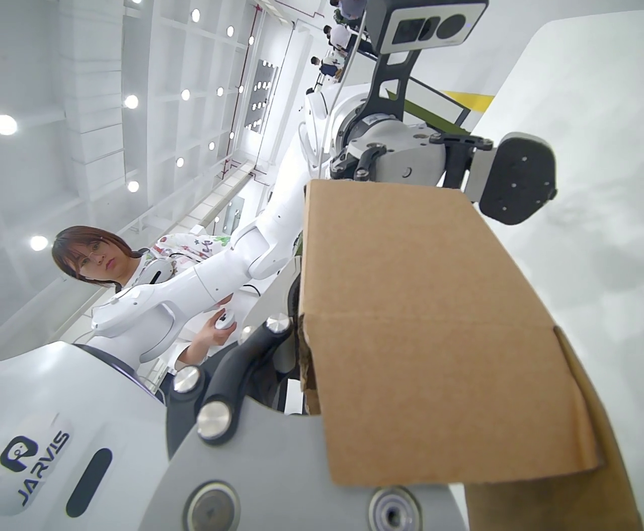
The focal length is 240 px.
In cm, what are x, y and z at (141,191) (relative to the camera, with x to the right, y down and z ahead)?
(-378.4, -132.3, 498.8)

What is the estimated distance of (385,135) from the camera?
0.629 ft

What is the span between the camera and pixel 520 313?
6.8cm

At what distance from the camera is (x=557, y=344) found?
6.1 centimetres

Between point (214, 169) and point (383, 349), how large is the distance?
768.1cm

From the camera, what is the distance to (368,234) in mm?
94

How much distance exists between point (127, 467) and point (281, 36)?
801.1 centimetres

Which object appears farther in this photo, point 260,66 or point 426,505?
point 260,66

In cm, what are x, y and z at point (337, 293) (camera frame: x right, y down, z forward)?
(0.6, 1.2, 7.2)

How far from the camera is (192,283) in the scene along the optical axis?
1.562 ft

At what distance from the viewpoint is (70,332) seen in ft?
12.475

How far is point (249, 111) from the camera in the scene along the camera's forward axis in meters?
6.612

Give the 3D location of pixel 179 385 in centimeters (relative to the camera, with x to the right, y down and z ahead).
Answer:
(-4.0, 3.9, 6.7)

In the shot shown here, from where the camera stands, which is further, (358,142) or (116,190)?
(116,190)

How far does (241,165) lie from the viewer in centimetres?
704.5

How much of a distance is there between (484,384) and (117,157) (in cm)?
592.2

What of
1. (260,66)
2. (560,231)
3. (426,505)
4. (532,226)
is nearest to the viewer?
(426,505)

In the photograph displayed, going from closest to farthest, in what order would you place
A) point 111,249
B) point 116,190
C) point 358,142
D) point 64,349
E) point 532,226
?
point 358,142
point 532,226
point 64,349
point 111,249
point 116,190

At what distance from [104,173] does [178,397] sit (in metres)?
5.787

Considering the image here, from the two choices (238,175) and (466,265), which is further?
(238,175)

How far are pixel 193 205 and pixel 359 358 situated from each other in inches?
289.76

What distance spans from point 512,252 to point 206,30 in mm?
6810

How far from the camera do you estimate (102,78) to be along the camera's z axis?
3482mm
